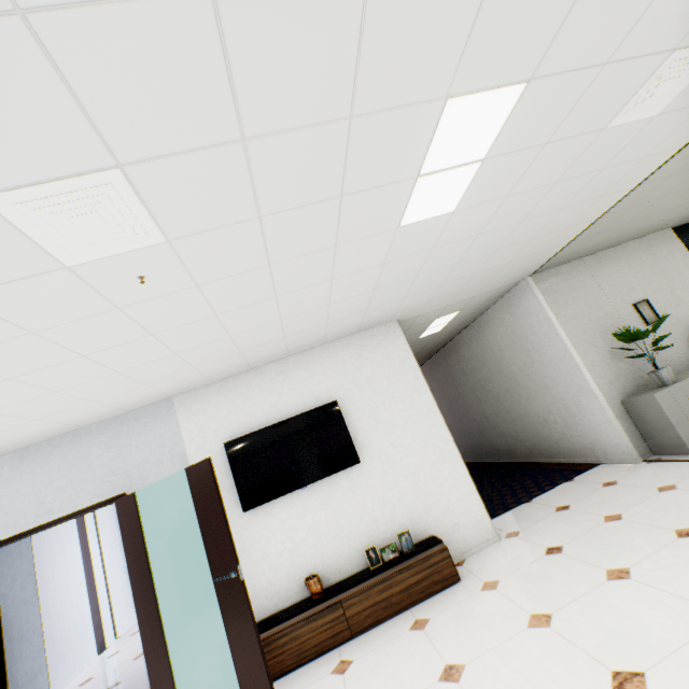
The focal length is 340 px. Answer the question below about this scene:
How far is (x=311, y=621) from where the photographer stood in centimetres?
329

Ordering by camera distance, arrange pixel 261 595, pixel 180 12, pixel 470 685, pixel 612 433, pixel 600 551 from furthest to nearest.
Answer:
1. pixel 612 433
2. pixel 261 595
3. pixel 600 551
4. pixel 470 685
5. pixel 180 12

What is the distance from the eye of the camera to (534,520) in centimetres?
423

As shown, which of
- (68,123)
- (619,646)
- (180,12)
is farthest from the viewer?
(619,646)

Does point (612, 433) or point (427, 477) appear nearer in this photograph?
point (427, 477)

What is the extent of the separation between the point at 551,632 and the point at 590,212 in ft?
13.2

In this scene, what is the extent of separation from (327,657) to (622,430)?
4668 mm

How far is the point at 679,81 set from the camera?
2.26m

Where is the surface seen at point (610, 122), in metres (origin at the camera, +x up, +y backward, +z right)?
(1.54, -2.39, 1.85)

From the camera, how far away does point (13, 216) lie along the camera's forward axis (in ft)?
4.58

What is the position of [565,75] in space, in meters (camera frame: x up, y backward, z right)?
(1.43, -1.84, 1.18)

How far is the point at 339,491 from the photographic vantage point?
4094 mm

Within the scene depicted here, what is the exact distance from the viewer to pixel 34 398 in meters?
2.93

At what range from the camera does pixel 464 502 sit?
4.19 metres

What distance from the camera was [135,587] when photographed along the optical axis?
11.6 feet

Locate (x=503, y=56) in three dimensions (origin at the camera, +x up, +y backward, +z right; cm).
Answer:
(132, -158, 73)

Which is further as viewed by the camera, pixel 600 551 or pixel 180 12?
pixel 600 551

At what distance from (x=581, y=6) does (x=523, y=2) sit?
0.35 meters

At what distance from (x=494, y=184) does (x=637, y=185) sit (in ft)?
7.75

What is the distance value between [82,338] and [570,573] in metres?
4.27

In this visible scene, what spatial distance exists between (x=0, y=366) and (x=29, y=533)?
8.27ft

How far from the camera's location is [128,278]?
1994mm

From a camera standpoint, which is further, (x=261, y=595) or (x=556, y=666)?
(x=261, y=595)
